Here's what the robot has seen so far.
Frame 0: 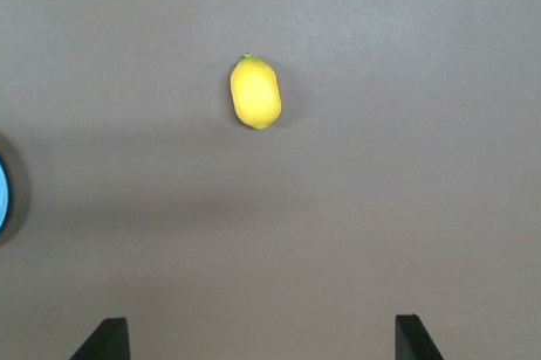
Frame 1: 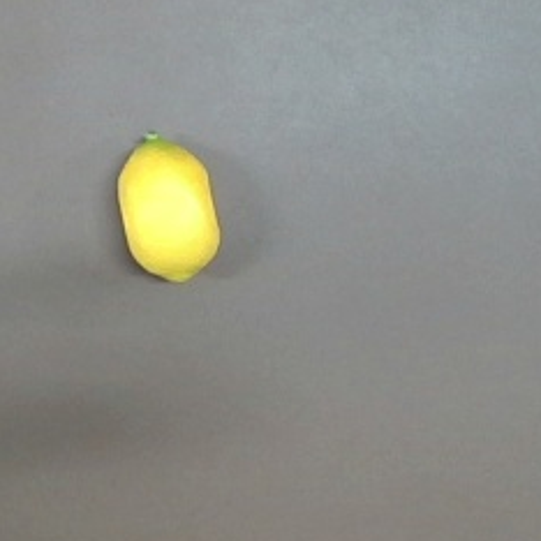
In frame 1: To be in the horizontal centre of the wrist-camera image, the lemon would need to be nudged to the right.
